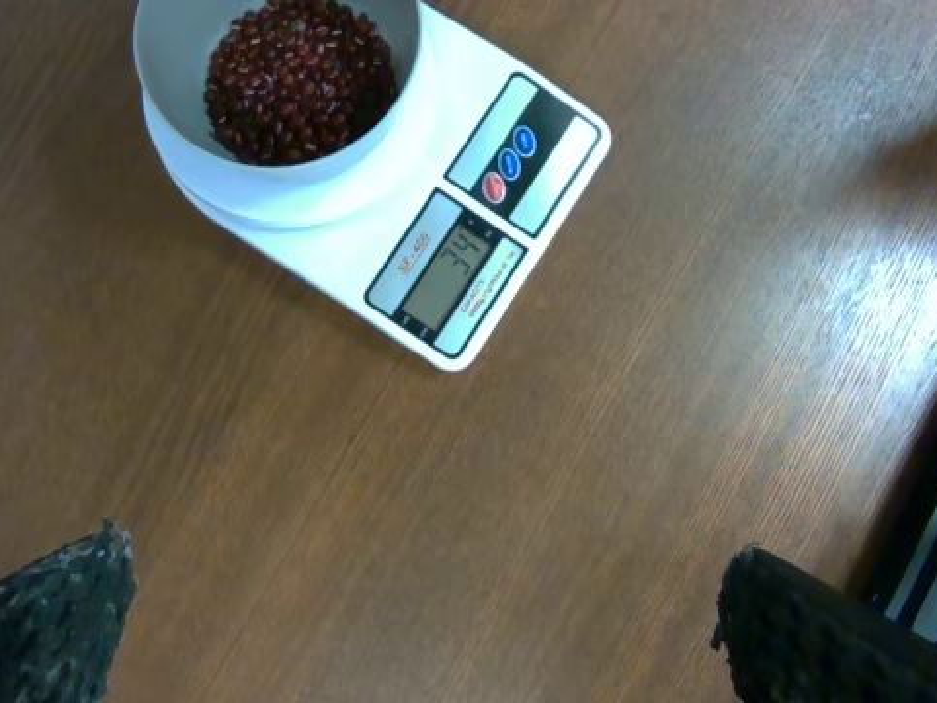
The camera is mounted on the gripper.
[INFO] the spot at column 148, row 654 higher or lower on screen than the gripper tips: Lower
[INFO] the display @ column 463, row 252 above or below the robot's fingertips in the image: Above
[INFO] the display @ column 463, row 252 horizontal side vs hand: Right
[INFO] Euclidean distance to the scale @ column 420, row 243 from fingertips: 23.6 centimetres
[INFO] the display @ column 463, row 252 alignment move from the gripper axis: 1.4 centimetres to the right; 2.3 centimetres down
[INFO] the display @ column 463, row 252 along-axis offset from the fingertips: 23.5 centimetres
